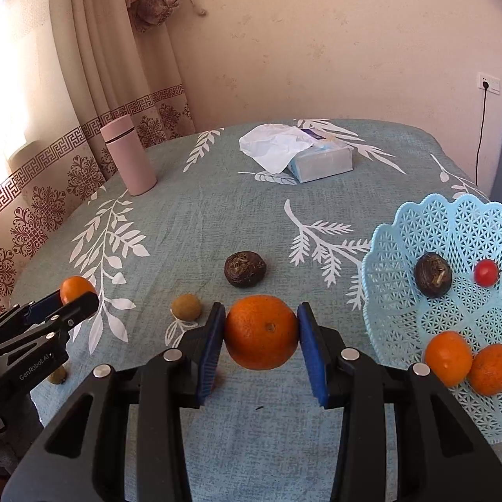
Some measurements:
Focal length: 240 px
(1) The dark wrinkled fruit at x=245, y=267 width? Answer in m.
Solution: 0.039 m.
(2) Which is nearer in depth, the dark wrinkled fruit at x=245, y=267 or the orange at x=260, y=325?
Solution: The orange.
(3) Camera-to-light-blue basket at x=426, y=230 range? Answer in m.
Solution: 0.189 m.
(4) The dark wrinkled fruit at x=245, y=267 and the light-blue basket at x=426, y=230: distance? Answer in m.
Solution: 0.177 m.
